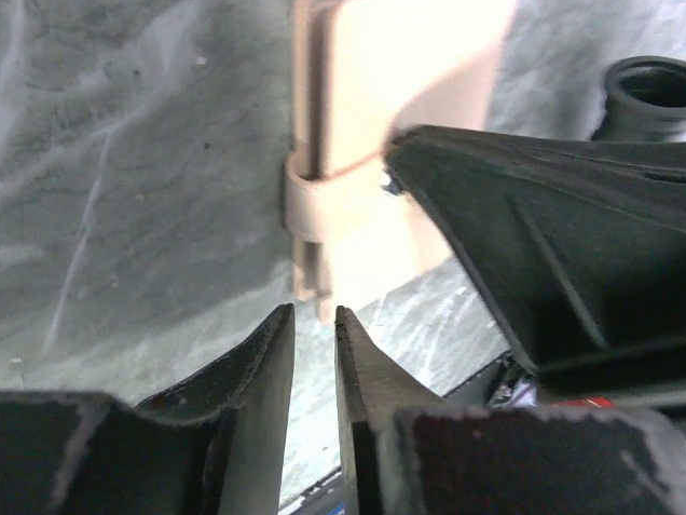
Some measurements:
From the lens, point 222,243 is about 13.7cm away.
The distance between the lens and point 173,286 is 13.3cm.
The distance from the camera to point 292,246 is 15.9cm.
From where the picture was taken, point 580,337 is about 13.5cm away.
